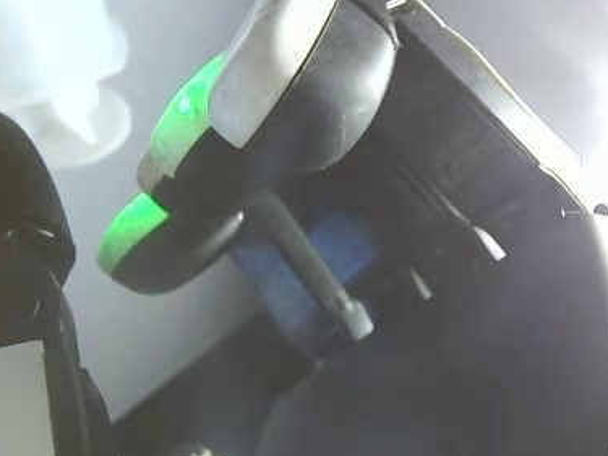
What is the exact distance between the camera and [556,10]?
0.377m

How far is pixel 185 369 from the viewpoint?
2.713ft

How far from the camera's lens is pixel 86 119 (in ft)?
1.030

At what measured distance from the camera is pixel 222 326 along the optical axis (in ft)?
2.656

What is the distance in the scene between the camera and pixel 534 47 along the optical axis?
1.326ft

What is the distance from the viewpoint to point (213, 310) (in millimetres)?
754

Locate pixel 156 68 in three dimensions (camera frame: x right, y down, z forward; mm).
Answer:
(-102, -112, 390)

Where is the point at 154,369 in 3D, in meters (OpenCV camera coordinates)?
(-0.198, 0.191, 0.756)

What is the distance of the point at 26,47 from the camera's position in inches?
10.71

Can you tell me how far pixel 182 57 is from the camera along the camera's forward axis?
1.310 feet

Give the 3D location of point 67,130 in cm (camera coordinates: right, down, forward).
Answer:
(-12.8, -5.4, 31.2)

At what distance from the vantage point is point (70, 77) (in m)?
0.291
